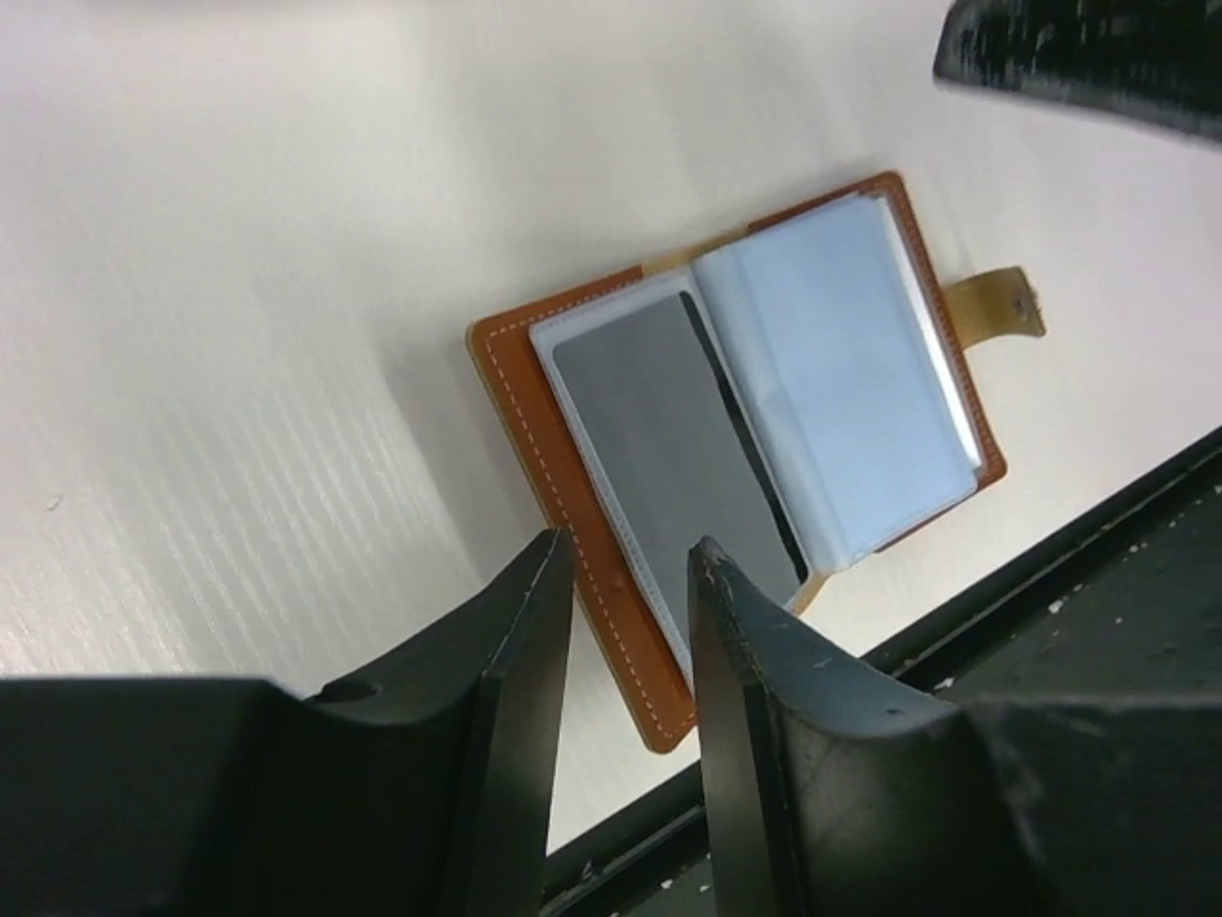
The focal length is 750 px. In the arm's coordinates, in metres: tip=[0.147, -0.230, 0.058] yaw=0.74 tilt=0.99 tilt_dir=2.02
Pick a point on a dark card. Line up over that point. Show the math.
Dark card: pixel (661, 451)
Spot straight below the gripper: (581, 548)
Offset right in the picture ≈ 0.022 m
Offset up in the picture ≈ 0.024 m
Picture right, in the arm's axes = (cos(yaw), sin(yaw)) = (cos(0.74), sin(0.74)) = (0.738, 0.674)
Picture up, in the arm's axes = (-sin(yaw), cos(yaw)) = (-0.674, 0.738)
Move = offset right × picture right + offset up × picture up = 0.022 × (0.738, 0.674) + 0.024 × (-0.674, 0.738) = (0.000, 0.033) m
New position = tip + move = (0.147, -0.230) + (0.000, 0.033) = (0.147, -0.197) m
Distance to move = √(0.000² + 0.033²) = 0.033 m
Lined up before the move (within 0.02 m)? 0.033 ≥ 0.02, so no
